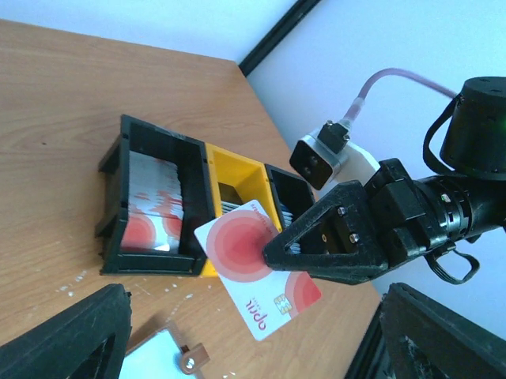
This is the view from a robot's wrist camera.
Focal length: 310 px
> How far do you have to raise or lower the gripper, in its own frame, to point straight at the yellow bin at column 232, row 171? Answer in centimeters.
The up/down offset of the yellow bin at column 232, row 171 from the tool axis, in the gripper's own frame, is 11 cm down.
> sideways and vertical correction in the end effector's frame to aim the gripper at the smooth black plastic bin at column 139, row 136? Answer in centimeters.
In gripper coordinates, pointing the fingers straight at the smooth black plastic bin at column 139, row 136 calls for a shift of 15 cm to the left and 3 cm down.
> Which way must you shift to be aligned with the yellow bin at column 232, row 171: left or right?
For the yellow bin at column 232, row 171, it's left.
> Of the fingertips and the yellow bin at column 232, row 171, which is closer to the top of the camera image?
The yellow bin at column 232, row 171 is nearer the top of the camera image than the fingertips.
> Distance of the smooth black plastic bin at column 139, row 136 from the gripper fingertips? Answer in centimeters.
The fingertips are 35 cm from the smooth black plastic bin at column 139, row 136.
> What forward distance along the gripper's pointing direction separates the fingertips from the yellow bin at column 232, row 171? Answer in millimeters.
I'd say 403 mm.
